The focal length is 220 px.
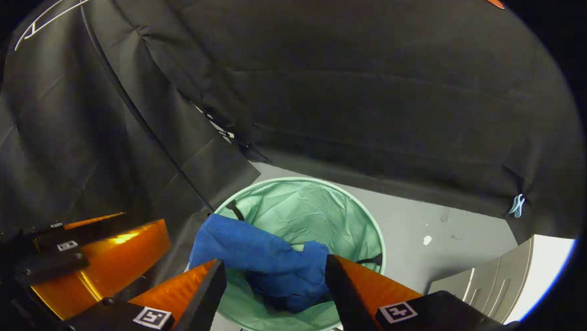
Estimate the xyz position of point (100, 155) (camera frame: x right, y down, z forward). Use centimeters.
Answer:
(-77.3, -5.7, 60.1)

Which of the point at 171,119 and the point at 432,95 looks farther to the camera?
the point at 171,119

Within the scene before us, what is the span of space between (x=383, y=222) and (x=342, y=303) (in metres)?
0.948

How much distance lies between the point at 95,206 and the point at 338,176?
119.9 centimetres

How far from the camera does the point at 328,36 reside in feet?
1.735

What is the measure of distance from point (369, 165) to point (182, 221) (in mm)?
991

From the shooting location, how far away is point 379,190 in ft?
3.445

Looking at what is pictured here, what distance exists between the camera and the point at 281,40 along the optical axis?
1.904ft

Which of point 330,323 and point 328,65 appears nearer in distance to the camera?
point 330,323

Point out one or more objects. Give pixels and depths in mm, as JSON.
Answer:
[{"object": "hamper", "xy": [307, 209], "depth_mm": 594}, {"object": "grey floor", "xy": [439, 222], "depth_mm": 887}]

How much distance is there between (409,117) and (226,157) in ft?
2.664

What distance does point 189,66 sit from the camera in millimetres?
752

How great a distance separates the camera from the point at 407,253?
811mm

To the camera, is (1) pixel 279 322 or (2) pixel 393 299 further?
(1) pixel 279 322

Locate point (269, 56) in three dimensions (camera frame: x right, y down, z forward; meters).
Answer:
(-0.072, -0.429, 0.649)

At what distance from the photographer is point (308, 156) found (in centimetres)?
103.6

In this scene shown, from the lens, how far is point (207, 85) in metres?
0.818

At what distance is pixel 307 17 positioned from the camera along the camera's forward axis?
48.4 centimetres
